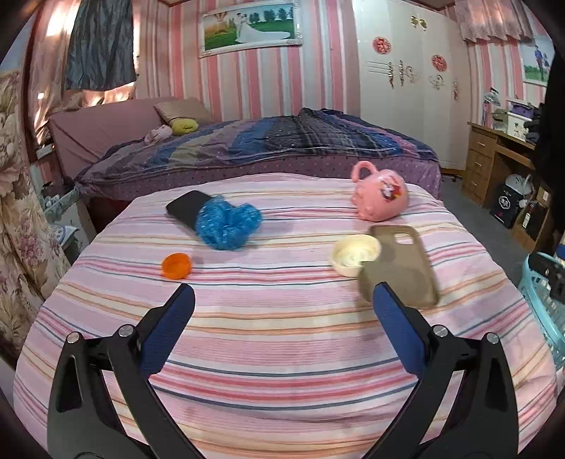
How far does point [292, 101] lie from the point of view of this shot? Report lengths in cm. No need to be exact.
Approx. 246 cm.

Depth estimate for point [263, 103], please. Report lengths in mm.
Approx. 2493 mm.

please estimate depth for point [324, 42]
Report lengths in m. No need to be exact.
Approx. 2.00 m.

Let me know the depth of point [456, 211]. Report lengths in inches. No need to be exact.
Approx. 53 in.

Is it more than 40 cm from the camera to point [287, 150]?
Yes.

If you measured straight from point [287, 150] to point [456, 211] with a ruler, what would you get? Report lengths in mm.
Approx. 1495 mm.

